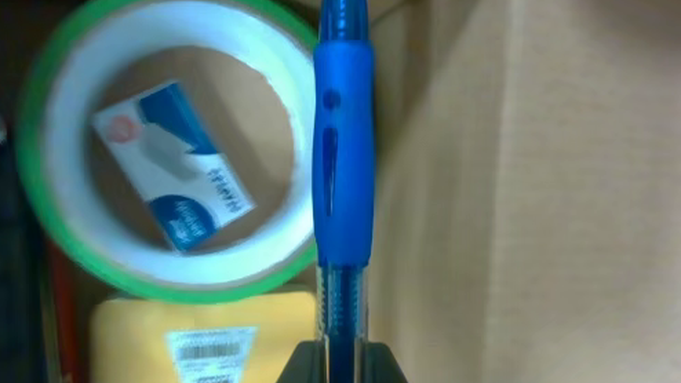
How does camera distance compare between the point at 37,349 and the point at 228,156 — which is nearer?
the point at 37,349

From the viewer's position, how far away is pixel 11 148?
0.125m

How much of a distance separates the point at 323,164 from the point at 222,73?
0.097m

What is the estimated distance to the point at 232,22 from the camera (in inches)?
5.08

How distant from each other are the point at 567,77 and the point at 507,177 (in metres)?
0.026

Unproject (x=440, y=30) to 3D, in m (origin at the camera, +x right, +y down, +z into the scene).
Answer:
(0.027, -0.043, 0.121)

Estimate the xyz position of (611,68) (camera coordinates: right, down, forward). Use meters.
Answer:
(0.063, -0.029, 0.103)

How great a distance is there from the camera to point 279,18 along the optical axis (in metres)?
0.127

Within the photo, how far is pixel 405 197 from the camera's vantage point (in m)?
0.143

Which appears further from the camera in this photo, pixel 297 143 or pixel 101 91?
pixel 297 143

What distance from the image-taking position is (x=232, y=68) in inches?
6.46

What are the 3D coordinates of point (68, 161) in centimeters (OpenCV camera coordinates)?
(-7.5, -0.8, 12.3)

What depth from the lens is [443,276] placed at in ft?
0.411

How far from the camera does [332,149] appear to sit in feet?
0.267

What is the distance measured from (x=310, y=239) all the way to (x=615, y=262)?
0.083 metres

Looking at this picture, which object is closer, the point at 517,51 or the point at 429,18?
the point at 517,51

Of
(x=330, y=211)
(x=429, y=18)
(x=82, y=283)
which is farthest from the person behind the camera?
(x=82, y=283)

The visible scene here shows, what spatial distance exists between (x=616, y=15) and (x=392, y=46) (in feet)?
0.213

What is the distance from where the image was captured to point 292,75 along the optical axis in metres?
0.146

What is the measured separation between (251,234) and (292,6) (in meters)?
0.081

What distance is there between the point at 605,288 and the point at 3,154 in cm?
16.2

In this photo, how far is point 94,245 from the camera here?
118mm

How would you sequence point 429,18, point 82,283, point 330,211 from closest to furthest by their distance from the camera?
point 330,211 → point 429,18 → point 82,283
